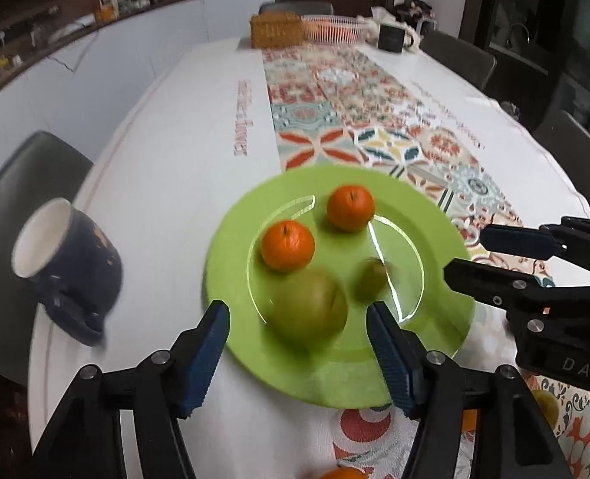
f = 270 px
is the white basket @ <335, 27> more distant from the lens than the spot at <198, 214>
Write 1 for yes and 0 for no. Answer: 1
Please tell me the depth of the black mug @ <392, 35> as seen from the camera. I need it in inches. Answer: 24.5 in
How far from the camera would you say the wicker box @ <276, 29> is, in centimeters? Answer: 60.7 cm
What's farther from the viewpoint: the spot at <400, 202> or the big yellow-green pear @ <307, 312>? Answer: The spot at <400, 202>
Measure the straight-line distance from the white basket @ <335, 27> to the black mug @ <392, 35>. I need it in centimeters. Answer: 18.5 cm
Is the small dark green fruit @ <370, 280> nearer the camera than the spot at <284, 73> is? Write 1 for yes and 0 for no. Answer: 1
